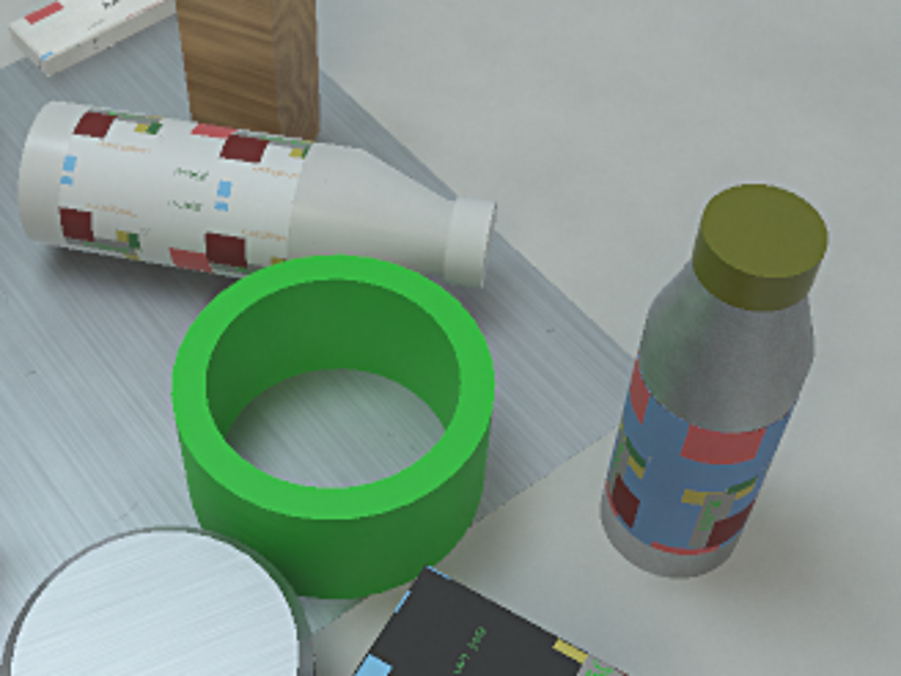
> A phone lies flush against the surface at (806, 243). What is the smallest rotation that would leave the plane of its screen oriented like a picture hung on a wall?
89 degrees.
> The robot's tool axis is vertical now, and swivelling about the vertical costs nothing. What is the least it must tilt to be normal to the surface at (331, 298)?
90 degrees.
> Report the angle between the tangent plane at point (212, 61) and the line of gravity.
0 degrees.
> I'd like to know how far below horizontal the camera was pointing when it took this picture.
53 degrees.
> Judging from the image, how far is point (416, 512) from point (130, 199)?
15.2 centimeters.
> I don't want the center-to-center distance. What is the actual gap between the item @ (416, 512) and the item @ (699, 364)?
3.7 centimeters.
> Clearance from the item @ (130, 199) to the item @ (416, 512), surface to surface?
0.9 centimeters.
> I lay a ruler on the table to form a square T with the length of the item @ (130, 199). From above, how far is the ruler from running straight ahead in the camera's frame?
11 degrees.
